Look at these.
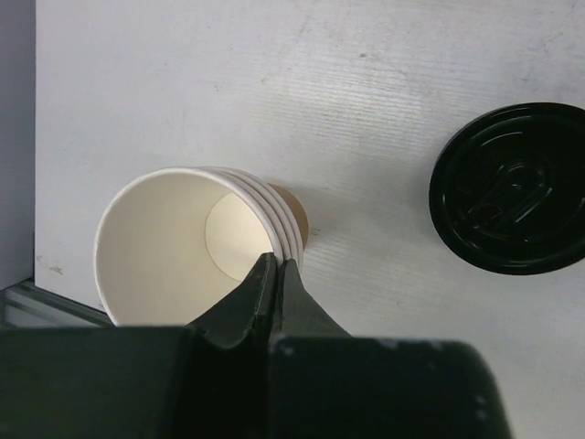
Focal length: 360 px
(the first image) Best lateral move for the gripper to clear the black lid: left.
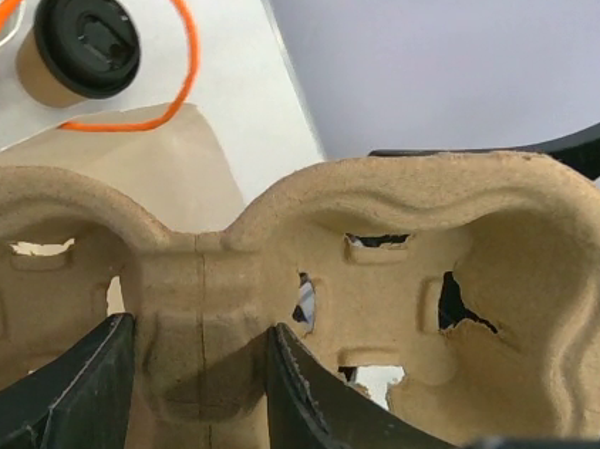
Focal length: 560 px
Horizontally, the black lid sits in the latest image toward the left.
